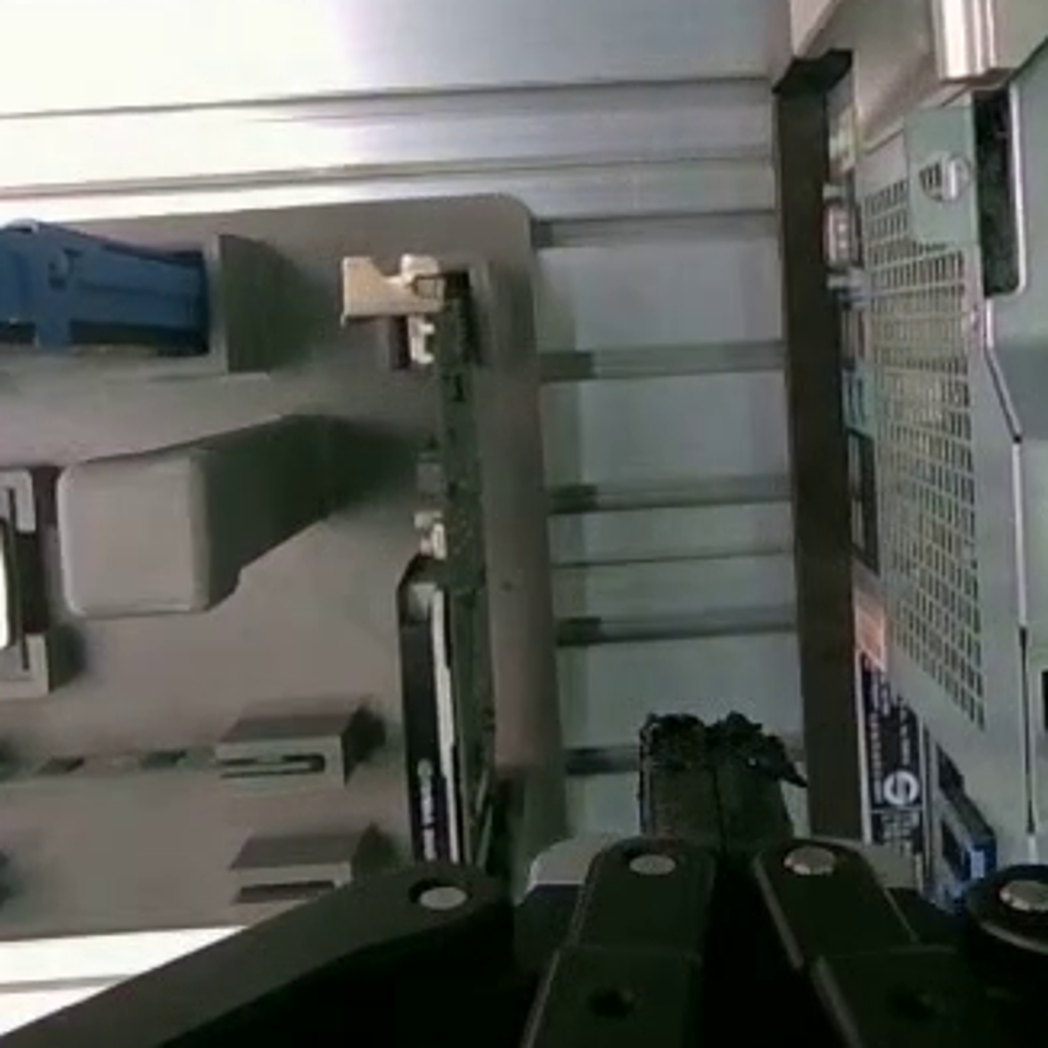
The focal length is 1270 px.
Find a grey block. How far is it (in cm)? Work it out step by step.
Pixel: (162, 525)
Edges: (179, 444), (214, 605)
Span in pixels = sqrt((214 - 179)^2 + (605 - 444)^2) = 165 px
Real span: about 3.0 cm
Depth = focal length * real span / span in pixels = 1270 * 3.0 / 165 = 23.1 cm
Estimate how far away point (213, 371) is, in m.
0.332
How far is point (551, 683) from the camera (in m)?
0.377
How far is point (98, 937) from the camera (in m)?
0.376
